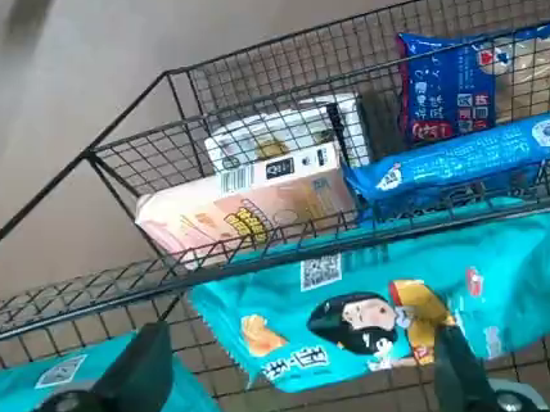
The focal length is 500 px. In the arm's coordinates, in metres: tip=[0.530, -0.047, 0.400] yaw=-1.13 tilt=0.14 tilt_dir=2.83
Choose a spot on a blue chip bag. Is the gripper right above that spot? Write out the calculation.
Blue chip bag: at (352, 313)
Spot straight below the gripper: (308, 322)
Offset right in the image ≈ 0.013 m
Offset up in the image ≈ 0.005 m
Image right, in the arm's axes = (cos(yaw), sin(yaw)) = (cos(-1.13), sin(-1.13)) = (0.427, -0.904)
Image up, in the arm's axes = (-sin(yaw), cos(yaw)) = (0.904, 0.427)
Move = offset right × image right + offset up × image up = 0.013 × (0.427, -0.904) + 0.005 × (0.904, 0.427) = (0.010, -0.010) m
New position = tip + move = (0.530, -0.047) + (0.010, -0.010) = (0.540, -0.057) m
Length of the move = √(0.010² + (-0.010)²) = 0.014 m
Lined up (within 0.02 m)? 0.014 < 0.02, so yes
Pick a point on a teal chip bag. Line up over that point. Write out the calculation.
Teal chip bag: at (10, 393)
Spot straight below the gripper: (308, 322)
Offset right in the image ≈ -0.122 m
Offset up in the image ≈ -0.045 m
Image right, in the arm's axes = (cos(yaw), sin(yaw)) = (cos(-1.13), sin(-1.13)) = (0.427, -0.904)
Image up, in the arm's axes = (-sin(yaw), cos(yaw)) = (0.904, 0.427)
Move = offset right × image right + offset up × image up = -0.122 × (0.427, -0.904) + (-0.045) × (0.904, 0.427) = (-0.093, 0.091) m
New position = tip + move = (0.530, -0.047) + (-0.093, 0.091) = (0.437, 0.044) m
Length of the move = √((-0.093)² + 0.091²) = 0.130 m
Lined up to begin with (within 0.02 m)? 0.130 ≥ 0.02, so no
